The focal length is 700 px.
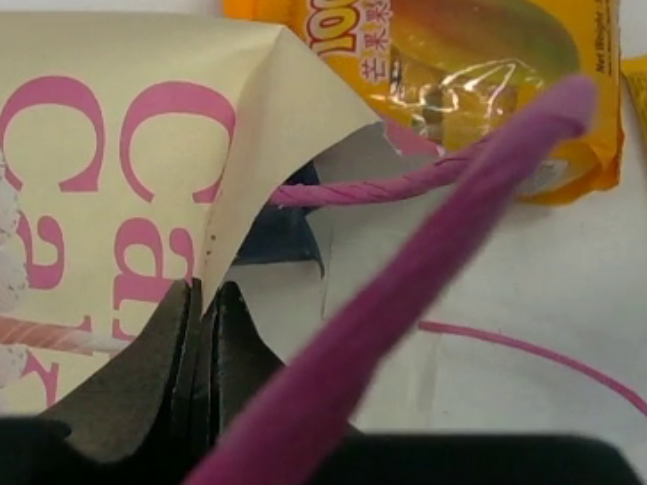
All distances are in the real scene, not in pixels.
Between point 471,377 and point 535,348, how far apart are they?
33 mm

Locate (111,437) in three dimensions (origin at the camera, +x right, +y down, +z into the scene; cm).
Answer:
(-2.1, 1.9, 6.6)

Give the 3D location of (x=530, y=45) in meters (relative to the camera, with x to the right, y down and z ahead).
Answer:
(0.081, -0.078, 0.283)

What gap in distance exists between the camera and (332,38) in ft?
0.94

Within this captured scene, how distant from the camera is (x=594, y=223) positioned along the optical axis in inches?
14.02

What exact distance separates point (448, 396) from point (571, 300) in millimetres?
76

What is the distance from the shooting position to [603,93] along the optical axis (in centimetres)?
28.7

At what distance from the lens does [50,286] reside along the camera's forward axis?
164 mm

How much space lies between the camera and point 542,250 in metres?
0.35

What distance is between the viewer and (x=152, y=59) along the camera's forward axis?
0.16 m

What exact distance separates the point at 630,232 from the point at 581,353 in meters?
0.06

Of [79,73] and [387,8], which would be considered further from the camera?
[387,8]

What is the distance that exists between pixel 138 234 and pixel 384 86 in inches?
5.91

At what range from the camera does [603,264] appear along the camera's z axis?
1.159 ft

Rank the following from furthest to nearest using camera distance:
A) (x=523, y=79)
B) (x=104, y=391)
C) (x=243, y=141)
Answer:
(x=523, y=79) → (x=243, y=141) → (x=104, y=391)

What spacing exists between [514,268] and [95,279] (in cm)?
23.8

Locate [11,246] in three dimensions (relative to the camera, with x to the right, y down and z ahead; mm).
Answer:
(-77, 1, 165)

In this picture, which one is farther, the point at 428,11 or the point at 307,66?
the point at 428,11

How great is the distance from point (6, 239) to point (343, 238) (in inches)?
7.24

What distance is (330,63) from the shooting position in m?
0.28

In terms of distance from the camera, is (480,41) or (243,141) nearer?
(243,141)

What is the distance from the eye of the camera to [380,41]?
0.28m

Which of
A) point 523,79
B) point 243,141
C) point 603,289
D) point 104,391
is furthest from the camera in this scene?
point 603,289
